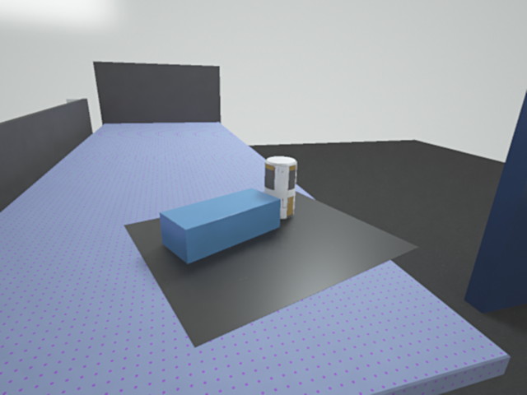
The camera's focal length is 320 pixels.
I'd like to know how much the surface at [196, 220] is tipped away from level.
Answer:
0°.
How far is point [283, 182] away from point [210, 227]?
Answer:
193 millimetres.
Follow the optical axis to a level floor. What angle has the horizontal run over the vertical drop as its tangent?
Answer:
69°.
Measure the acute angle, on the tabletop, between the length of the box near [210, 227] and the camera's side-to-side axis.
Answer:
43°.
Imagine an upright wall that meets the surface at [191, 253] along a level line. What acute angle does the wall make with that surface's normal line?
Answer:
89°.
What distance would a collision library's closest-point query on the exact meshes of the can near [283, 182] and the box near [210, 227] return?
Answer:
12 millimetres.
